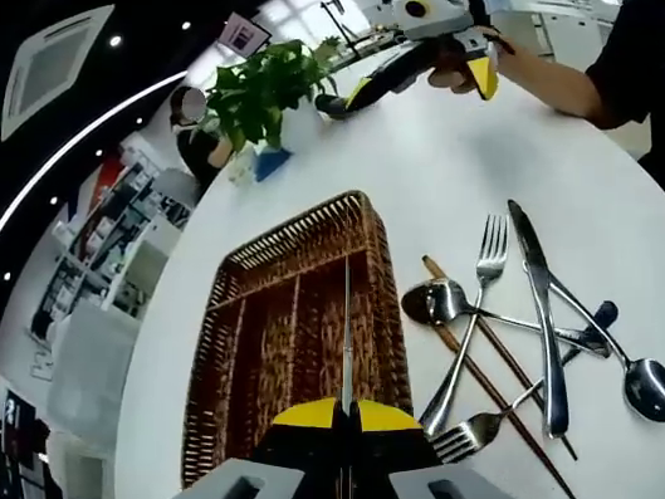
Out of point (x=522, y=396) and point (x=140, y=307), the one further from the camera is point (x=140, y=307).
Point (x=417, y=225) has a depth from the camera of 28.8 cm.
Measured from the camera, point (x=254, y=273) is 39.5 cm away.
